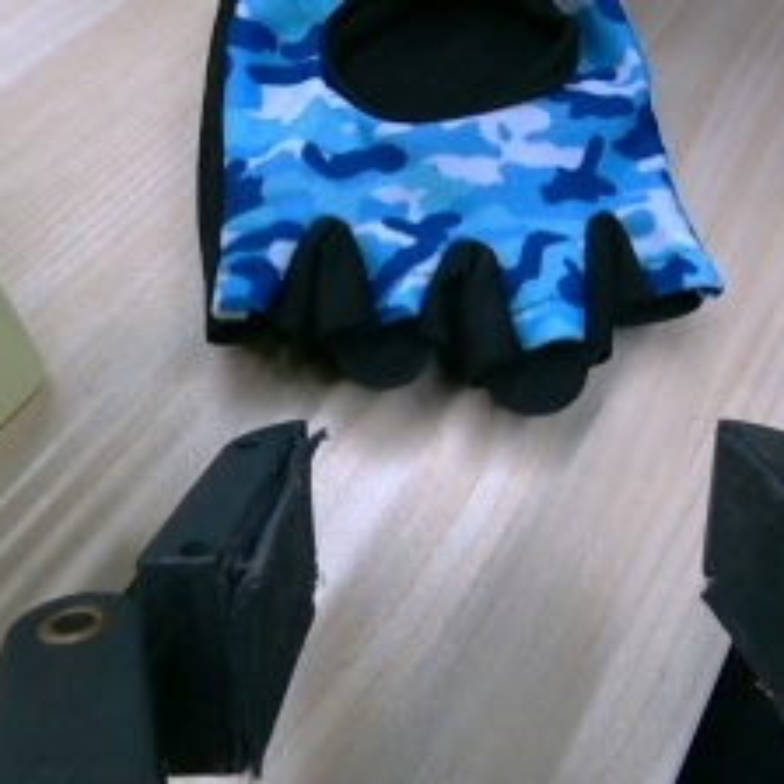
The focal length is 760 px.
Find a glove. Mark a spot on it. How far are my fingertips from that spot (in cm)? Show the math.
Where the fingertips would meet: pixel (516, 470), depth ≈ 11.4 cm
Glove: pixel (442, 215), depth ≈ 13.7 cm
Forward = object depth − fingertip depth = 13.7 − 11.4 = 2.3 cm
Right of the fingertips ≈ -1.1 cm
Down from the fingertips ≈ -4.4 cm
Total distance = √(forward² + right² + down²) = √(2.3² + (-1.1)² + (-4.4)²) = 5.1 cm
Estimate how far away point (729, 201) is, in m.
0.176
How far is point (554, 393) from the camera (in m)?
0.138
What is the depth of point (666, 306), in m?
0.140
